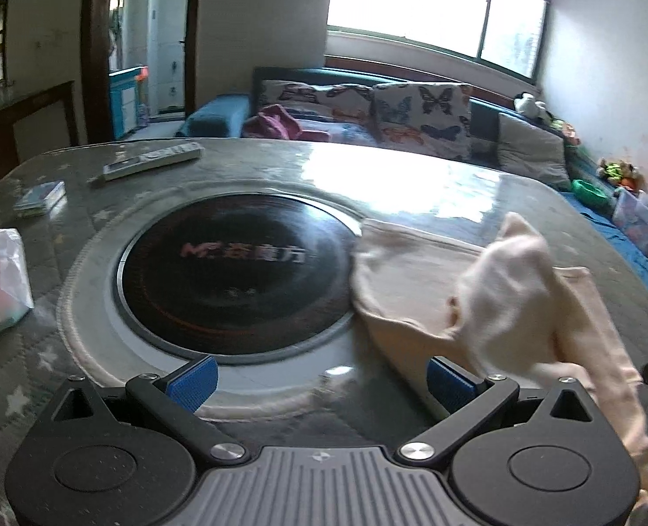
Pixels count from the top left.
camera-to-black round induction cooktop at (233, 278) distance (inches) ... 10
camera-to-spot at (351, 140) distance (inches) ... 58
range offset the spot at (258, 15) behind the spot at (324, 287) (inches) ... 46
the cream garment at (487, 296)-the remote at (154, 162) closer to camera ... cream garment
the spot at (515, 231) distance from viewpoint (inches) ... 12
